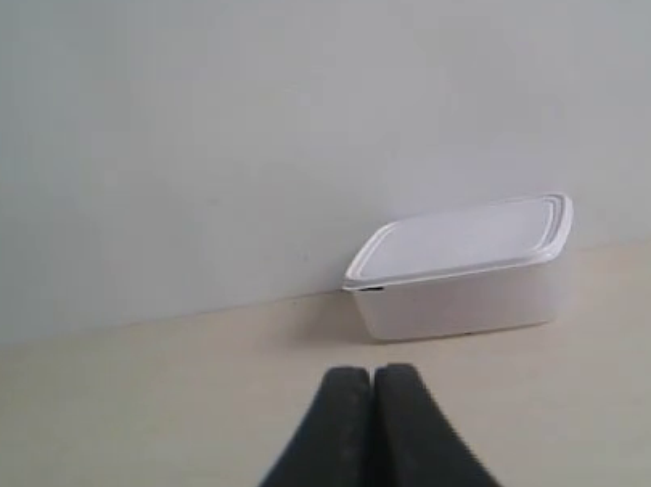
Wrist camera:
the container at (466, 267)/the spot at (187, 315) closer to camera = container at (466, 267)
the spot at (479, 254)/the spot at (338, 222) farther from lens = spot at (338, 222)
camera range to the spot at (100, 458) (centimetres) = 66
